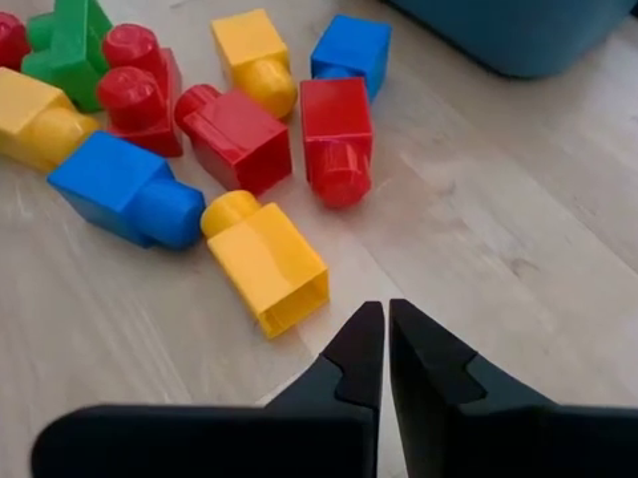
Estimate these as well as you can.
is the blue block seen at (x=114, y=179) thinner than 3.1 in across Yes
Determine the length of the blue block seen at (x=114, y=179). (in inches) 2.4 in
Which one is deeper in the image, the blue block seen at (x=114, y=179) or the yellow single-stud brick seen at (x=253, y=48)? The yellow single-stud brick
